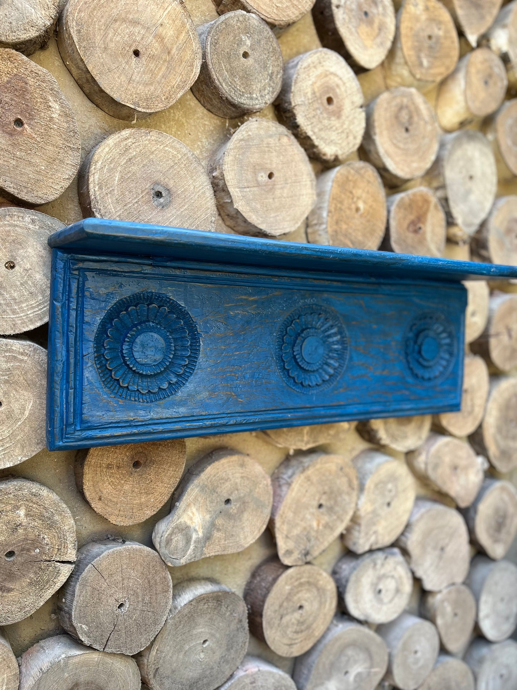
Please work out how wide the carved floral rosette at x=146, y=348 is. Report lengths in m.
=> 0.096m
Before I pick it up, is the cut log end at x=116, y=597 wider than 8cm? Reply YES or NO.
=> YES
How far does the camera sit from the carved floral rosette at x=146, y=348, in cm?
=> 73.1cm
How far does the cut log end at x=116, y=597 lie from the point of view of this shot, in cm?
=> 75.9cm
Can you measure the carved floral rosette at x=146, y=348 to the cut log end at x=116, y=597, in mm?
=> 229mm
